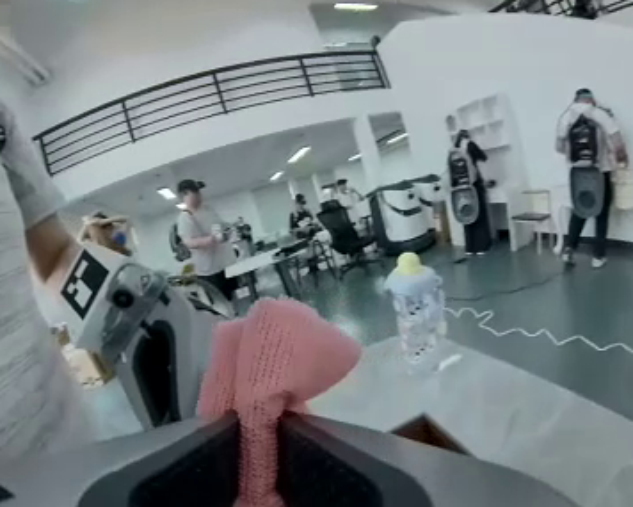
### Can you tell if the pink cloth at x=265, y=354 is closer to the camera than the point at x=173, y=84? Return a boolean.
True

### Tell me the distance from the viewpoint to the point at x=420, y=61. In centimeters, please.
The depth is 375.4 cm.

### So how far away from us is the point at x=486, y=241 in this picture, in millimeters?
Estimated at 3523 mm.

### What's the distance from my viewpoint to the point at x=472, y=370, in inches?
The camera is 18.8 in from the point at x=472, y=370.

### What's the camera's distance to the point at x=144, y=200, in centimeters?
I'd estimate 455.6 cm.

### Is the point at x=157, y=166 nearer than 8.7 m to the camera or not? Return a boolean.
True

